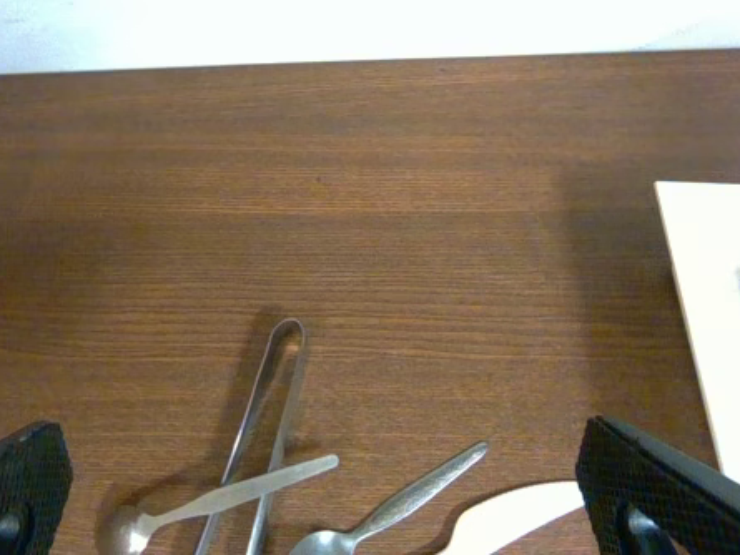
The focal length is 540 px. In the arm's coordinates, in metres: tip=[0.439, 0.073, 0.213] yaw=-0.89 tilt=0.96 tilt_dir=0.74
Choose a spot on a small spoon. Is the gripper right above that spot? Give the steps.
Small spoon: at (416, 499)
Where the gripper would land: (356, 517)
Offset right in the picture ~ 0.033 m
Offset up in the picture ~ 0.008 m
Picture right, in the arm's axes = (cos(yaw), sin(yaw)) = (cos(-0.89), sin(-0.89)) = (0.629, -0.777)
Picture up, in the arm's axes = (-sin(yaw), cos(yaw)) = (0.777, 0.629)
Move = offset right * picture right + offset up * picture up = 0.033 * (0.629, -0.777) + 0.008 * (0.777, 0.629) = (0.027, -0.021) m
Goal = tip + move = (0.439, 0.073) + (0.027, -0.021) = (0.466, 0.052) m
Distance to move = sqrt(0.027**2 + (-0.021)**2) = 0.034 m
Lined up (within 0.02 m)? 0.034 >= 0.02, so no
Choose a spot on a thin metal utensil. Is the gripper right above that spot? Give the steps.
Thin metal utensil: at (290, 324)
Where the gripper would land: (356, 517)
Offset right in the picture ~ -0.039 m
Offset up in the picture ~ 0.110 m
Picture right, in the arm's axes = (cos(yaw), sin(yaw)) = (cos(-0.89), sin(-0.89)) = (0.629, -0.777)
Picture up, in the arm's axes = (-sin(yaw), cos(yaw)) = (0.777, 0.629)
Move = offset right * picture right + offset up * picture up = -0.039 * (0.629, -0.777) + 0.110 * (0.777, 0.629) = (0.061, 0.099) m
Goal = tip + move = (0.439, 0.073) + (0.061, 0.099) = (0.500, 0.172) m
Distance to move = sqrt(0.061**2 + 0.099**2) = 0.116 m
Lined up (within 0.02 m)? 0.116 >= 0.02, so no
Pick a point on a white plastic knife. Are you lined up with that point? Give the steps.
White plastic knife: at (519, 510)
Where the gripper would land: (356, 517)
Offset right in the picture ~ 0.086 m
Offset up in the picture ~ 0.003 m
Picture right, in the arm's axes = (cos(yaw), sin(yaw)) = (cos(-0.89), sin(-0.89)) = (0.629, -0.777)
Picture up, in the arm's axes = (-sin(yaw), cos(yaw)) = (0.777, 0.629)
Move = offset right * picture right + offset up * picture up = 0.086 * (0.629, -0.777) + 0.003 * (0.777, 0.629) = (0.056, -0.065) m
Goal = tip + move = (0.439, 0.073) + (0.056, -0.065) = (0.495, 0.008) m
Distance to move = sqrt(0.056**2 + (-0.065)**2) = 0.086 m
Lined up (within 0.02 m)? 0.086 >= 0.02, so no
